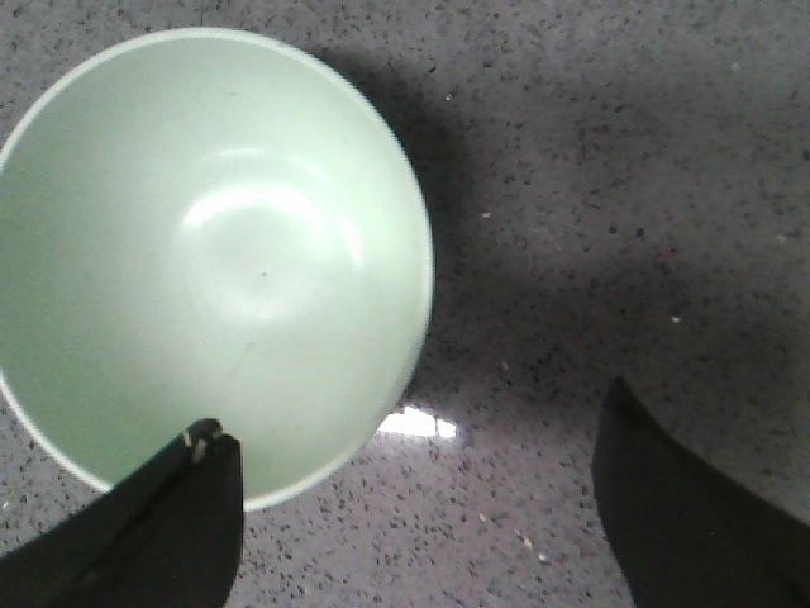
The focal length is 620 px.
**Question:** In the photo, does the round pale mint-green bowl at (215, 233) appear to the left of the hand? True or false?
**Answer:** True

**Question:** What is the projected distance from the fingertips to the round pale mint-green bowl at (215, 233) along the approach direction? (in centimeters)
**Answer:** Something like 12.7 centimeters.

